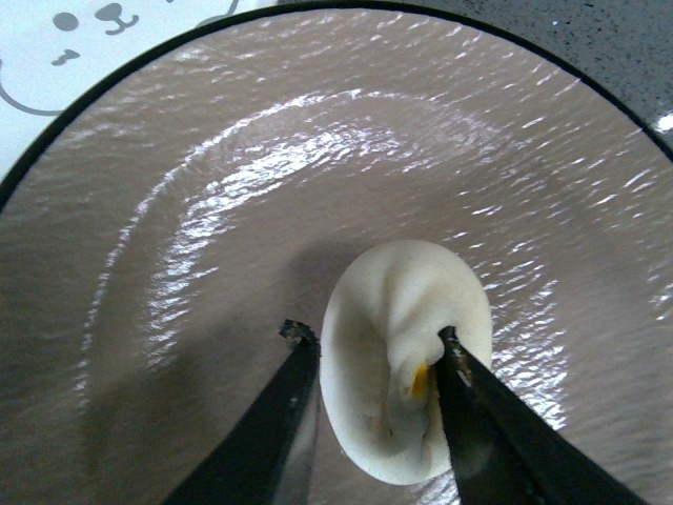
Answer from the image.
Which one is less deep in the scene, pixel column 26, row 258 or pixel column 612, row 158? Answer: pixel column 26, row 258
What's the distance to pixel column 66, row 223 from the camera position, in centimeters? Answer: 11
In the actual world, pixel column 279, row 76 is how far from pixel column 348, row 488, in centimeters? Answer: 12
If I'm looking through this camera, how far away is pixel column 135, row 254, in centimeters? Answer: 12
